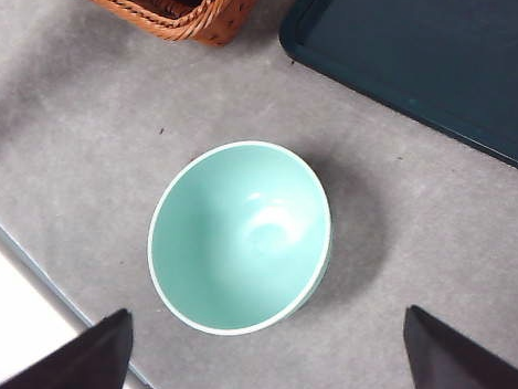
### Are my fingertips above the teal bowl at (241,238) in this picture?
no

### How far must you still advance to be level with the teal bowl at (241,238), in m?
0.220 m

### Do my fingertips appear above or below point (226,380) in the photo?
above

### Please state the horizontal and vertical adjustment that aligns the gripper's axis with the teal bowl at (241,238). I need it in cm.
2.0 cm to the left, 8.0 cm down

